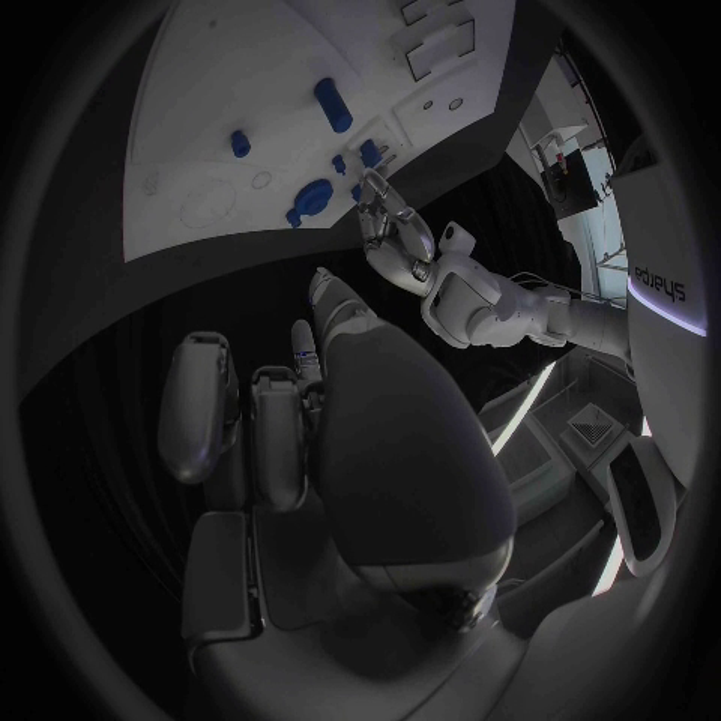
Question: Please report the distance between the lens and pixel (238, 227).
Answer: Roughly 22.6 cm from the viewpoint.

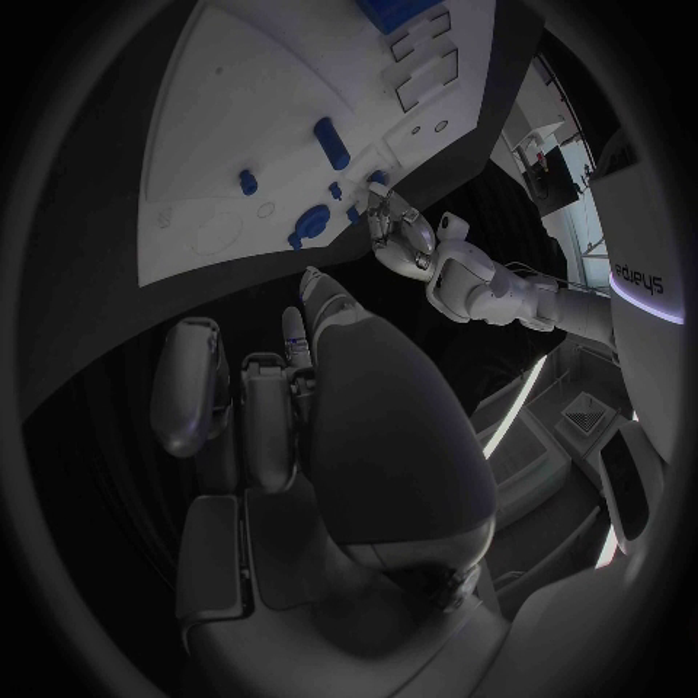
Question: Please report the distance between the lens and pixel (320, 140).
Answer: Roughly 12.5 cm from the viewpoint.

